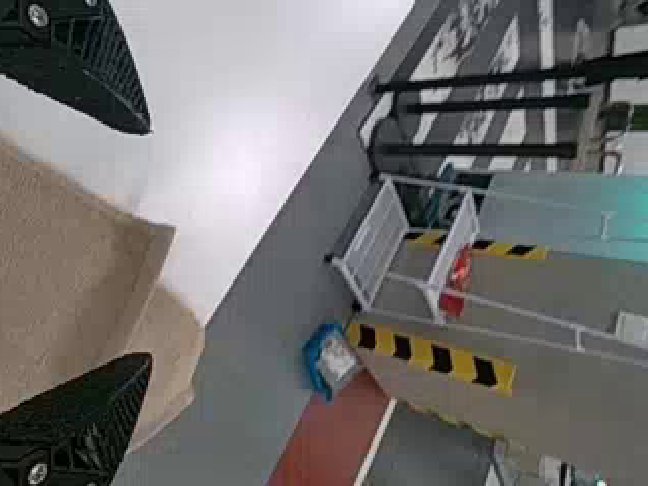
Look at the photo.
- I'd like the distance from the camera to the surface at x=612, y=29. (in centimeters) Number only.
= 891.6
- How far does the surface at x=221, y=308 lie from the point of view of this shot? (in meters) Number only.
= 1.524
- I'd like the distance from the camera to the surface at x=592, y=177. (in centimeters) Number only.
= 226.6
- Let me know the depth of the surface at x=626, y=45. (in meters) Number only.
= 8.622
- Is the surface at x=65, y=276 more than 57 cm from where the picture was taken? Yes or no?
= no
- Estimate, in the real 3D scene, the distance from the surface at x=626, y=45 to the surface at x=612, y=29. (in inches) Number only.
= 22.0
